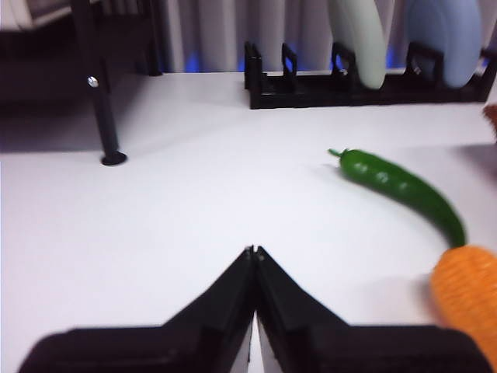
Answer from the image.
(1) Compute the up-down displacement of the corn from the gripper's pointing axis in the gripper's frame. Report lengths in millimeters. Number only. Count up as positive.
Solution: -58
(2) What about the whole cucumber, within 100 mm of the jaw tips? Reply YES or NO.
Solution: NO
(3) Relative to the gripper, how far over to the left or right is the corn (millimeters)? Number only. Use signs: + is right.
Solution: 122
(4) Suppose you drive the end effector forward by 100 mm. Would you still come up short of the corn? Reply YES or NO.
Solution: NO
